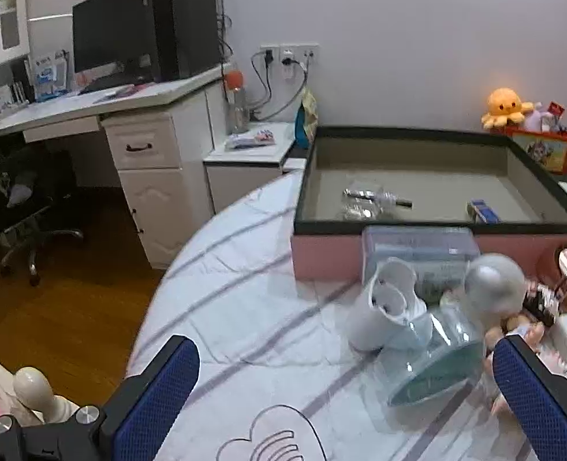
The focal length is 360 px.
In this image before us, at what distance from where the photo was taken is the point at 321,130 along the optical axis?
0.46 metres

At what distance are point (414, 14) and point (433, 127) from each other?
488 mm

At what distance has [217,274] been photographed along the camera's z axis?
0.32 meters

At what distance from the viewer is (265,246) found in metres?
0.35

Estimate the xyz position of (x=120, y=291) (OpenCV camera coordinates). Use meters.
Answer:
(-0.692, 0.247, 1.370)

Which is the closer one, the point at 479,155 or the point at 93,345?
the point at 479,155

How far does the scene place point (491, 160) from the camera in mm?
437

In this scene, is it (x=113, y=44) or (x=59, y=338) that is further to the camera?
(x=113, y=44)

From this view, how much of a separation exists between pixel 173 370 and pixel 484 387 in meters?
0.20

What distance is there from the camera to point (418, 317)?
208mm

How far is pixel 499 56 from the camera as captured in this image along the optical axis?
1106 millimetres

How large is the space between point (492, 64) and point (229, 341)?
144.1 centimetres

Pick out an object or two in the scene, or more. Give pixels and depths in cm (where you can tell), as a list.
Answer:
- white cup (380, 318): 20.8 cm
- clear lidded box (418, 248)
- tipped clear container (432, 364)
- pink-sided tray (328, 254): 28.7 cm

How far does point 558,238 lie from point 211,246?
33.1 cm

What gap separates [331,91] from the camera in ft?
4.57

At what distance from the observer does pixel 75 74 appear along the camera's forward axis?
1.60 meters

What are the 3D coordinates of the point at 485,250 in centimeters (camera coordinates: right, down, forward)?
(16.7, 1.7, 26.3)

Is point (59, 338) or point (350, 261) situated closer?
point (350, 261)
